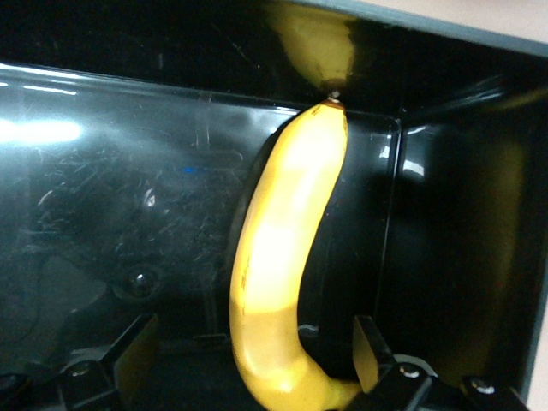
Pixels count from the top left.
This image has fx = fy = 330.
camera to the banana near (278, 258) distance pls
Depth: 16.5 cm.

From this vantage point, how far off is the point at (216, 287)?
I'd estimate 19.9 cm.

Is the box floor near (129, 171) more remote from the camera than the point at (459, 28)? True or false?
true

